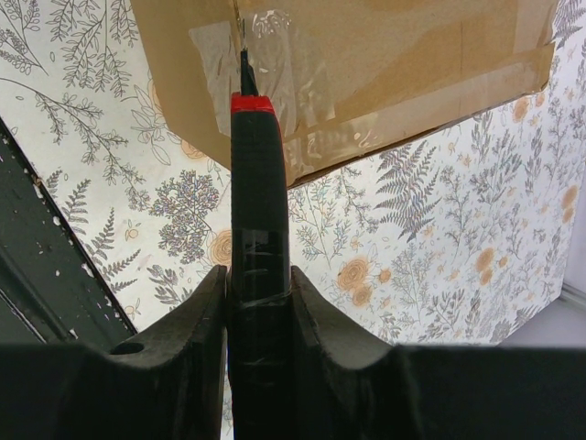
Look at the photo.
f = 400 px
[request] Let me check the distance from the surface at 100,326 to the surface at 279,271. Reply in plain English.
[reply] Looks like 28.3 centimeters.
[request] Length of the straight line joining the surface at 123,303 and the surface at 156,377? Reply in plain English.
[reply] Straight line: 32.0 centimeters.
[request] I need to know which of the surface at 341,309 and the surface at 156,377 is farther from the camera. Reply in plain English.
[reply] My answer is the surface at 341,309.
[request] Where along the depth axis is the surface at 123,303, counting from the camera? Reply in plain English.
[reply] It's roughly 33.1 centimeters from the lens.
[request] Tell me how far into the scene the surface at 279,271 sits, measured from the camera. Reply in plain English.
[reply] Depth: 10.8 centimeters.
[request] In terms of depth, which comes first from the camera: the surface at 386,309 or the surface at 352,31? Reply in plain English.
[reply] Looks like the surface at 352,31.
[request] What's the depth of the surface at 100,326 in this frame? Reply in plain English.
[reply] 32.6 centimeters.
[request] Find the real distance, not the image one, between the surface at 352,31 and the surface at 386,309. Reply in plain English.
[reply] They're about 43.5 centimeters apart.
